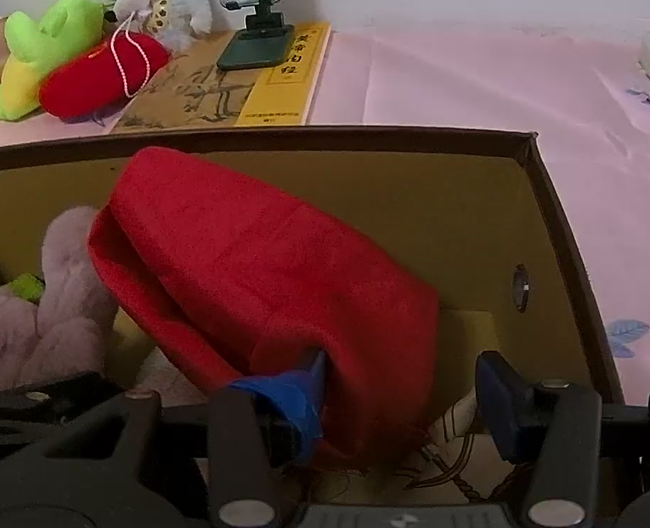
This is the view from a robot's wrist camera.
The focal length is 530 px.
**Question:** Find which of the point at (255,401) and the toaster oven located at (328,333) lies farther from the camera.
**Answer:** no toaster oven visible

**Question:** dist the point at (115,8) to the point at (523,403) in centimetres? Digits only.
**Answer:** 58.5

